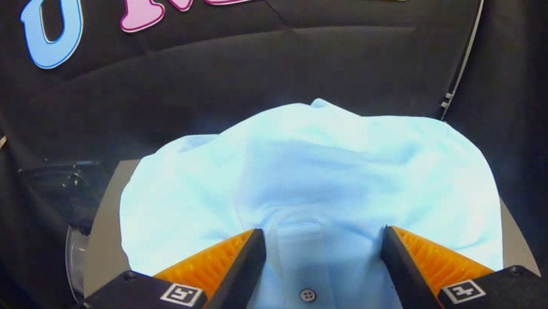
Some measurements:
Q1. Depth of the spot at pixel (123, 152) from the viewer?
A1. Looks like 68.3 cm.

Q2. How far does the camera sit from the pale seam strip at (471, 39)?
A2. 43.8 cm from the camera.

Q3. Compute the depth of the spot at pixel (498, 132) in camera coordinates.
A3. Depth: 47.5 cm.

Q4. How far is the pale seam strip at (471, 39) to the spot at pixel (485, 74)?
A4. Best guess: 12.0 cm.

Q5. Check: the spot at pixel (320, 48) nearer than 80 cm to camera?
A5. yep

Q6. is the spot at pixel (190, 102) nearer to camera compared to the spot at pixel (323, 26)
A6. nope

